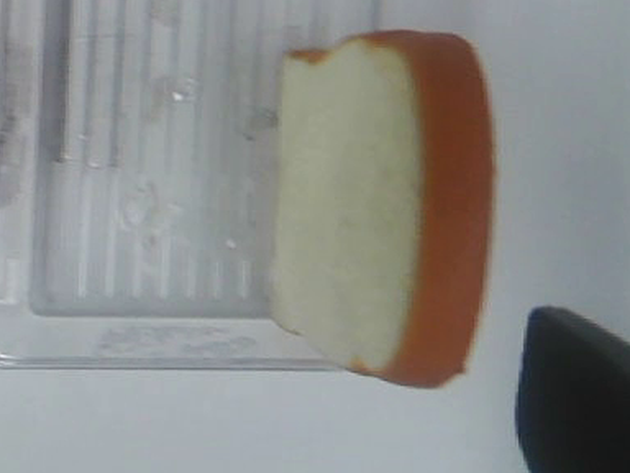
Input: How far am I from the tray at [173, 99], measured at the fingertips (millimeters)? A rough figure will do.
Output: 217
Input: The bread slice at [376, 206] sideways from the fingers: how far (millimeters)? A rough figure will do. Count left as positive.
Output: -50
Input: How much does the wrist need to advance for the fingertips to be even with the bread slice at [376, 206] (millimeters)? A rough figure will do.
Output: 106
